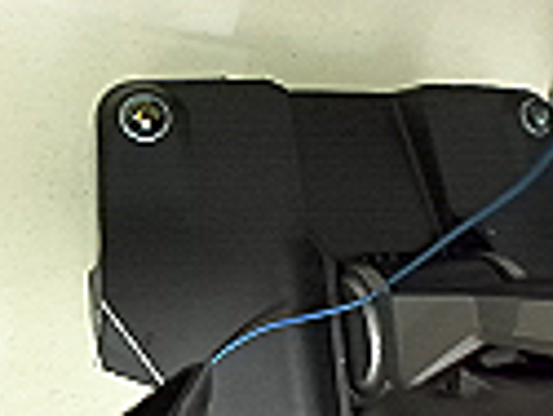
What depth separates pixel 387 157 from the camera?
21.71 inches

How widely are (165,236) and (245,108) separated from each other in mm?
176

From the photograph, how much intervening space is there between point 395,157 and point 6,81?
2.140 ft

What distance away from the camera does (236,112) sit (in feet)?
1.528

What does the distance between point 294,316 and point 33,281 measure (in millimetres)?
470

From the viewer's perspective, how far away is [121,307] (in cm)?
38.6

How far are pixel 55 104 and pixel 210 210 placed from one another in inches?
17.49

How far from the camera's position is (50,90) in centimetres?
68.7

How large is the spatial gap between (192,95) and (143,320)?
251 millimetres

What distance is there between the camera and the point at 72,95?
0.695m

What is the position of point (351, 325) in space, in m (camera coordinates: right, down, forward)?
(0.069, 0.109, 0.374)

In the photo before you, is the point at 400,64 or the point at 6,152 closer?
the point at 6,152

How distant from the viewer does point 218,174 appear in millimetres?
442

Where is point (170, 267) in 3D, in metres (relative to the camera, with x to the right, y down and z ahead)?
(-0.108, 0.061, 0.405)

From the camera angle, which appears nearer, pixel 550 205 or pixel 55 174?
pixel 550 205

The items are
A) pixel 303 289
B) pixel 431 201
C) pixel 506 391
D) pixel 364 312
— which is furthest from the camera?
pixel 431 201

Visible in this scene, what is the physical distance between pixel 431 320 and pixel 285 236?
175 mm

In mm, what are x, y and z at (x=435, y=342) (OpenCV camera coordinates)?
(118, 101, 302)

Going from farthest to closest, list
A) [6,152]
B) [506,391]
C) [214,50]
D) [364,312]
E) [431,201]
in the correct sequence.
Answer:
[214,50], [6,152], [431,201], [364,312], [506,391]

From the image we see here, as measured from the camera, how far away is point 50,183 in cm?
66.6

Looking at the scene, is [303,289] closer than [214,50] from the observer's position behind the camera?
Yes

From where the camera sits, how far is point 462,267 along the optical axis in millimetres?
405

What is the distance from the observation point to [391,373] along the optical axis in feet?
1.105
